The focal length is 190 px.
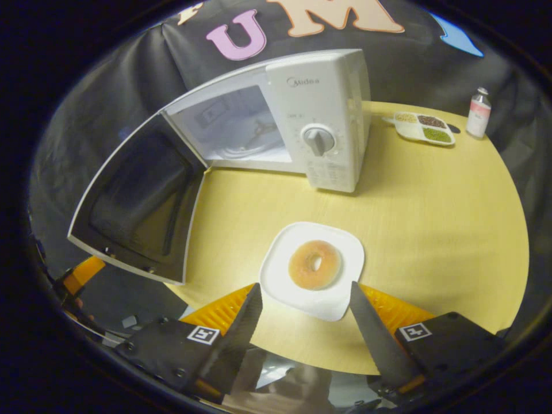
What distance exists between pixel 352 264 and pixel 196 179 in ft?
1.525

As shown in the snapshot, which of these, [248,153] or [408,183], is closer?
[408,183]

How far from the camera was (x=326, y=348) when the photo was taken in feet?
0.562

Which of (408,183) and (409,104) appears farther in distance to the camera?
(409,104)

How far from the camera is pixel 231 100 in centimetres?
25.5

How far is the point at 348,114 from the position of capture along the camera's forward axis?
16.6 centimetres

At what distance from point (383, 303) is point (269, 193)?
12.23 inches

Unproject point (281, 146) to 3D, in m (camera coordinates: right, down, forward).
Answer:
(0.008, -0.146, 0.373)

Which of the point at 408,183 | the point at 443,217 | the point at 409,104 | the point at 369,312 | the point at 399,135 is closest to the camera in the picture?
the point at 369,312

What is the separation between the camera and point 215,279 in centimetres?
30.9

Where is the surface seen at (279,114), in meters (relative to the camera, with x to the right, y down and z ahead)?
(-0.001, -0.152, 0.237)

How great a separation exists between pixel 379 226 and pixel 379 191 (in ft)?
0.249

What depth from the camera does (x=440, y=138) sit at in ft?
0.873

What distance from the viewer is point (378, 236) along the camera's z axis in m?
0.238

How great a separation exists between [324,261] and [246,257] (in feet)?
0.460

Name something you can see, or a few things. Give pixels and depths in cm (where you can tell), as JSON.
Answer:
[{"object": "microwave oven", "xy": [315, 115], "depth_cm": 18.3}, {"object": "doughnut", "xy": [314, 264], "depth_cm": 24.7}, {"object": "white square plate", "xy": [287, 276], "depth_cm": 26.0}, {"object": "divided dish", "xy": [425, 129], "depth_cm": 29.9}, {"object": "small bottle", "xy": [478, 112]}, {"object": "door", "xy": [137, 201]}]

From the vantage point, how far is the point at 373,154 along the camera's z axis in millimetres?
329

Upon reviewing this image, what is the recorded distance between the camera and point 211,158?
0.455 metres
